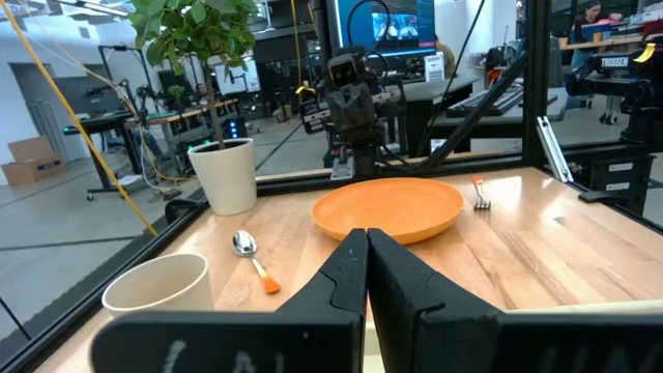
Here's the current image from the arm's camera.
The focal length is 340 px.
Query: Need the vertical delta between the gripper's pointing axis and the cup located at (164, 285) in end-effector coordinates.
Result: Down 13.7 centimetres
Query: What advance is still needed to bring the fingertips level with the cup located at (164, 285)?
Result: 16.9 centimetres
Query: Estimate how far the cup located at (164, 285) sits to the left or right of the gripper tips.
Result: Left 17.2 centimetres
